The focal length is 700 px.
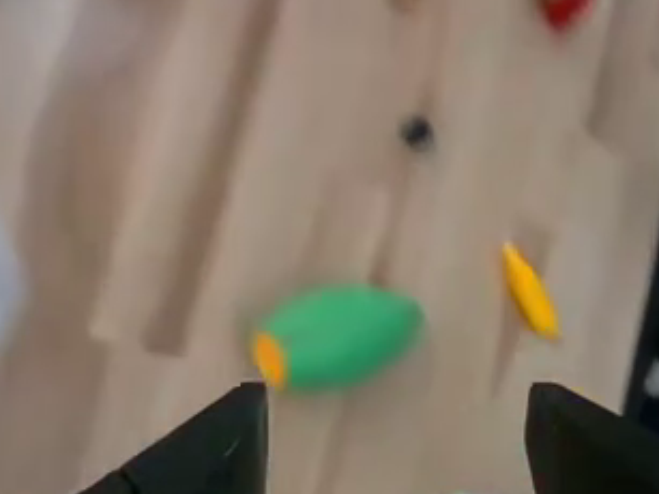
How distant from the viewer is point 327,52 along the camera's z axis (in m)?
0.372

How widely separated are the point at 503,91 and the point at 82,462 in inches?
12.52

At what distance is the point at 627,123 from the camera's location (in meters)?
0.492

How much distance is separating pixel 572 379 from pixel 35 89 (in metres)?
0.374

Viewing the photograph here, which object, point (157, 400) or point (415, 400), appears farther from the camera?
point (415, 400)

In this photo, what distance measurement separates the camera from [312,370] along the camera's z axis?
325 mm

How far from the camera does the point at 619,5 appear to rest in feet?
1.599

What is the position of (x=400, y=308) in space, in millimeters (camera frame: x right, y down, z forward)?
(37, 32, 364)

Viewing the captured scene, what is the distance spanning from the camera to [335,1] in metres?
0.376

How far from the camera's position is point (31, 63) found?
0.984ft

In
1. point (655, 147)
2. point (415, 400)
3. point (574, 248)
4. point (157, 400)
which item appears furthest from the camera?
point (655, 147)

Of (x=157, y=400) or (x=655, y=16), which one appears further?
(x=655, y=16)

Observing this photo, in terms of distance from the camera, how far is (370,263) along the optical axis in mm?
387

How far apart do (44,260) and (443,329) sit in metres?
0.229

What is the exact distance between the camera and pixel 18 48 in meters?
0.297

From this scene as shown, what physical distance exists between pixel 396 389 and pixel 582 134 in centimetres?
21.7

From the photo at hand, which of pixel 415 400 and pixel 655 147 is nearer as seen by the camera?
pixel 415 400

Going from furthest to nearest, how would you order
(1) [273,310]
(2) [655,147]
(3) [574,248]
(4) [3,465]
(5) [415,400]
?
(2) [655,147] > (3) [574,248] > (5) [415,400] > (1) [273,310] > (4) [3,465]

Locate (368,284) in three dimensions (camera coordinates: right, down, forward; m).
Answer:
(0.022, 0.021, 0.389)

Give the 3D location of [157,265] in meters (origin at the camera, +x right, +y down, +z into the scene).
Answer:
(-0.079, 0.009, 0.323)

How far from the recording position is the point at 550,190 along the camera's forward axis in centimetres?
45.8

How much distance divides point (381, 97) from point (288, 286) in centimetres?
11.8

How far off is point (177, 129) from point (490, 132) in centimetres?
19.9
